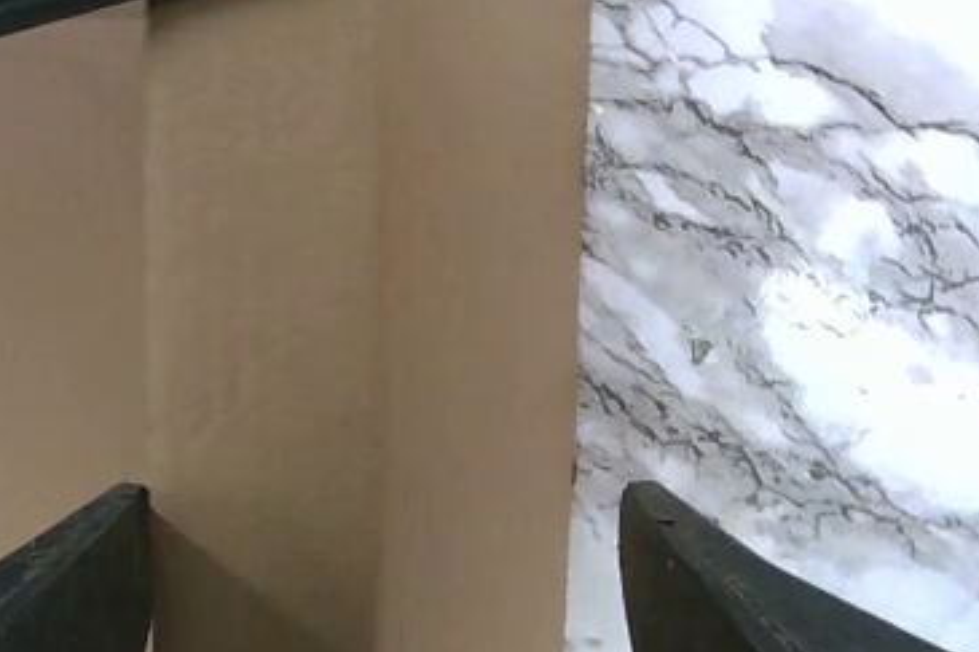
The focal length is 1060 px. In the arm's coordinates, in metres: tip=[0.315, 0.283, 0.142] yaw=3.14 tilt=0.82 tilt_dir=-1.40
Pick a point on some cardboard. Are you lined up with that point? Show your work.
Cardboard: at (245, 242)
Going straight down, the gripper lands at: (385, 507)
Error right in the image ≈ -0.012 m
Error up in the image ≈ 0.037 m
Image right, in the arm's axes = (cos(yaw), sin(yaw)) = (cos(3.14), sin(3.14)) = (-1.000, 0.002)
Image up, in the arm's axes = (-sin(yaw), cos(yaw)) = (-0.002, -1.000)
Move = error right * image right + error up * image up = -0.012 * (-1.000, 0.002) + 0.037 * (-0.002, -1.000) = (0.012, -0.037) m
New position = tip + move = (0.315, 0.283) + (0.012, -0.037) = (0.327, 0.246) m
Distance to move = sqrt(0.012^2 + (-0.037)^2) = 0.039 m
Lined up (within 0.02 m)? 0.039 >= 0.02, so no
